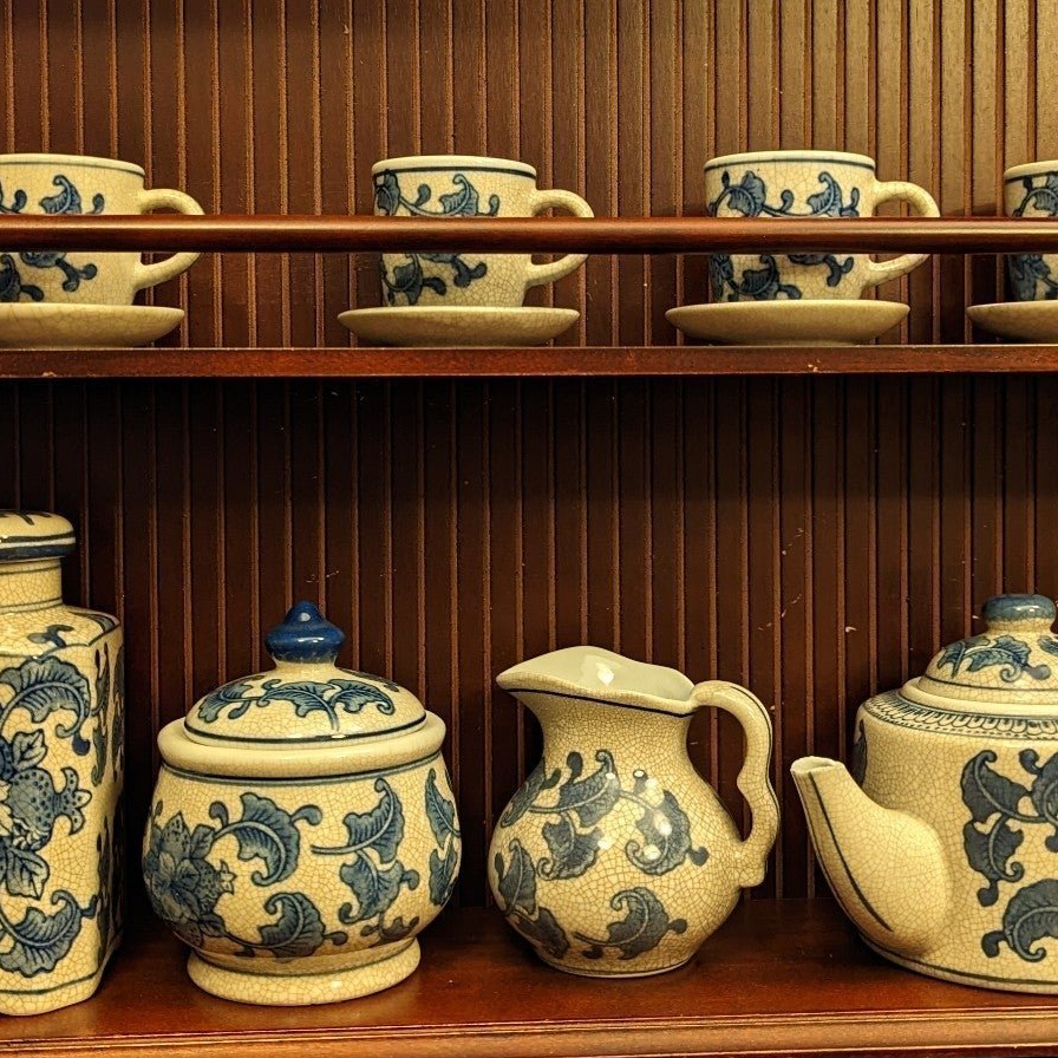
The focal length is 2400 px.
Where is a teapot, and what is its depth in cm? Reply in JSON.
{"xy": [1023, 811], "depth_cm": 97.0}
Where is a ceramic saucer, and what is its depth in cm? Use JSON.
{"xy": [54, 325], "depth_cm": 96.7}
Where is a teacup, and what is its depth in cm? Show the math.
Pixel: (803, 202)
Edge pixels: (716, 216), (939, 215)
Size in pixels = √((939 - 716)² + (216 - 215)²) = 223 px
True size ≈ 9.3 cm
Distance = focal length · true size / size in pixels = 2400 · 9.3 / 223 = 100.1 cm
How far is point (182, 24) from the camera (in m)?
1.082
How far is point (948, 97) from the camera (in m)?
1.114
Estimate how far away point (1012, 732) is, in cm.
97.5
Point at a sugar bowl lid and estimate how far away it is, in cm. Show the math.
Pixel: (300, 713)
Edge pixels: (161, 732), (432, 713)
Size in pixels = √((432 - 161)² + (732 - 713)²) = 272 px
True size ≈ 11.0 cm
Distance = focal length · true size / size in pixels = 2400 · 11.0 / 272 = 97.1 cm
